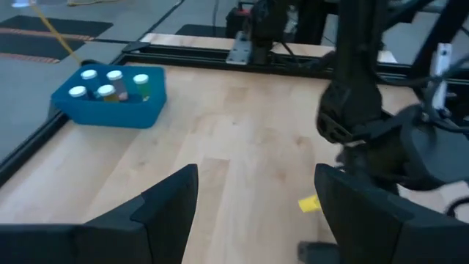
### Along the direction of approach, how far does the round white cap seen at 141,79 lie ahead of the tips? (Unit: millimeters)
381 millimeters.

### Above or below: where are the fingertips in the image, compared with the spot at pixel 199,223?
Above.

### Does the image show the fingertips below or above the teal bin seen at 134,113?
Below.

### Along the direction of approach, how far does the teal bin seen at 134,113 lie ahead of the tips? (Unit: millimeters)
319 millimeters.

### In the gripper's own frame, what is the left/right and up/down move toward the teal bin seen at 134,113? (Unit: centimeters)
Left: 19.6 centimeters, down: 5.5 centimeters.

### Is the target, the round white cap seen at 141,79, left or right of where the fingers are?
Left.

